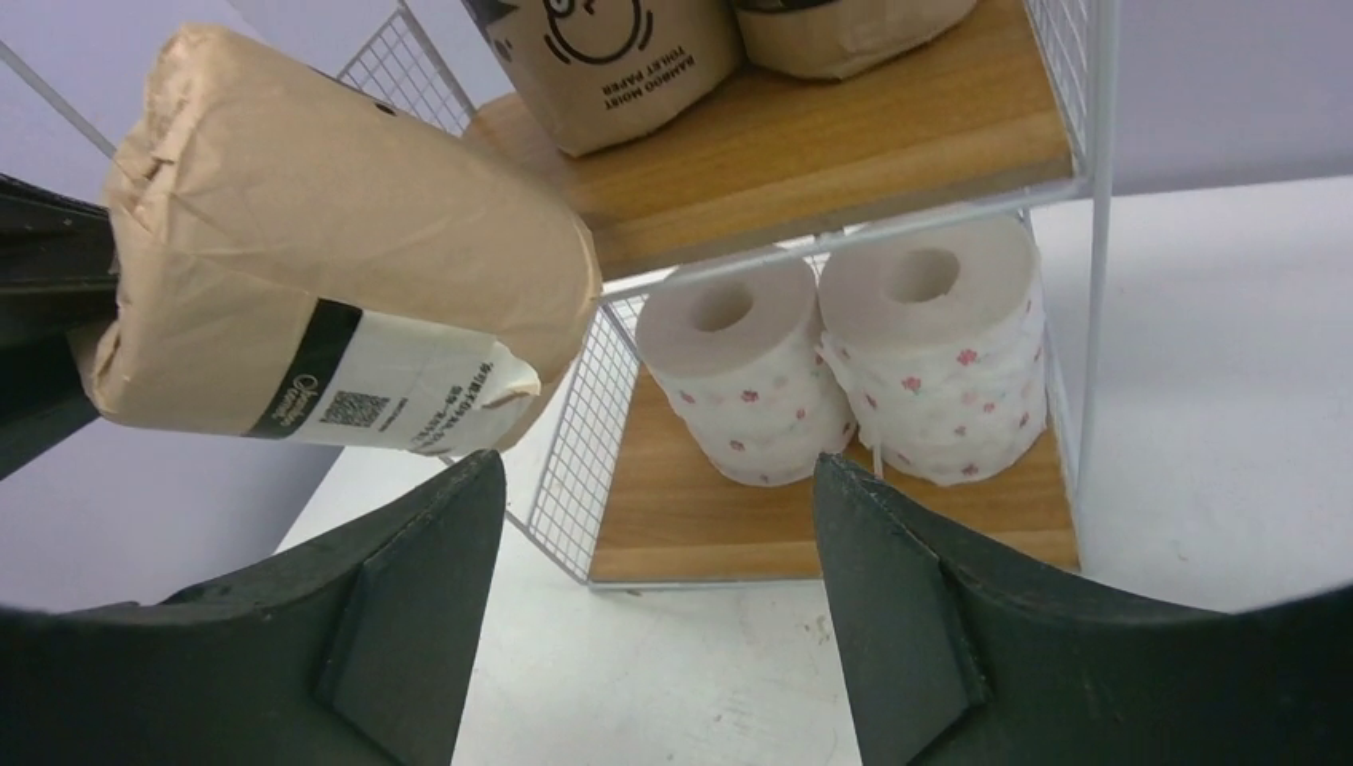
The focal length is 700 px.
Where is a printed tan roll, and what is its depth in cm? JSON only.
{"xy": [613, 63], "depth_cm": 26.9}
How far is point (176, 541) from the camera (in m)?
0.61
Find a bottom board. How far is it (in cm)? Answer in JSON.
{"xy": [698, 527], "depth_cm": 45.4}
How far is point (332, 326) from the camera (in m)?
0.17
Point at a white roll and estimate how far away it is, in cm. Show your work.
Position in the image: (932, 294)
Edges: (833, 371), (1043, 341)
Size in pixels = √((1043 − 833)² + (371 − 341)²) = 212 px
Actual size ≈ 10.2 cm
Distance = focal length × actual size / size in pixels = 700 × 10.2 / 212 = 33.7 cm
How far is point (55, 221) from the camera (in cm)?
17.6
